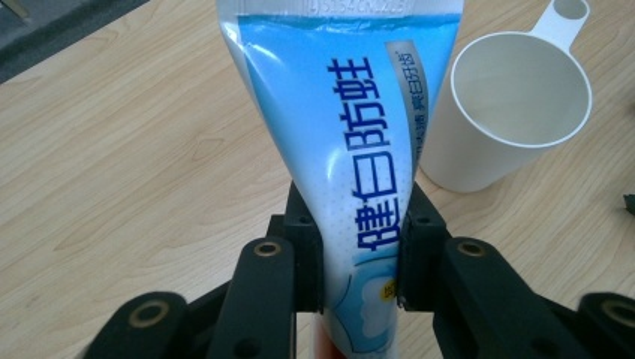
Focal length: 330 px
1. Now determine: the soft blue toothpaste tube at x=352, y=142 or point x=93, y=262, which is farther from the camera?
point x=93, y=262
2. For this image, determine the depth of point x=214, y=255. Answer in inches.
9.8
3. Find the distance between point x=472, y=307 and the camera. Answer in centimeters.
5.8
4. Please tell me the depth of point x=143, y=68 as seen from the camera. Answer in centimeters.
31.1
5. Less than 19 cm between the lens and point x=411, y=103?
Yes.
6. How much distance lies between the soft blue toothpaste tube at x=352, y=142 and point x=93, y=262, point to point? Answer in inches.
10.4
